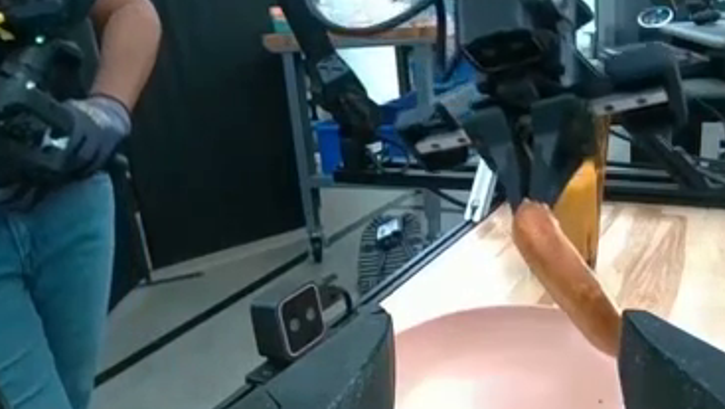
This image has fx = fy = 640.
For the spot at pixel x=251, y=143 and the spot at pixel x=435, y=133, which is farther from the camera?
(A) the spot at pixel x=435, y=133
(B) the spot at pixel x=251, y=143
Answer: B
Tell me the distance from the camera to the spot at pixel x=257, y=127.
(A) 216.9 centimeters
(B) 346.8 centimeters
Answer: B
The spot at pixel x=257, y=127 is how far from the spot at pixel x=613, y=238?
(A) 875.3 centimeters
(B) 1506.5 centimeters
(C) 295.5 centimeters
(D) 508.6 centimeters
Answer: C
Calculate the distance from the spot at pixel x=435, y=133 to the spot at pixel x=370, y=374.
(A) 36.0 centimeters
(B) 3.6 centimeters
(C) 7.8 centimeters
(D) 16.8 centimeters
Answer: A
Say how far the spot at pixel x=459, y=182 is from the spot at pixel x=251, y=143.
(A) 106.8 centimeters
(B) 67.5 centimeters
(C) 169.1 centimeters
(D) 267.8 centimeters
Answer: D
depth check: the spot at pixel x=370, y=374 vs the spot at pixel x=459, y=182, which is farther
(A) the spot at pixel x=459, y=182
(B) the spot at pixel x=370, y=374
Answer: A
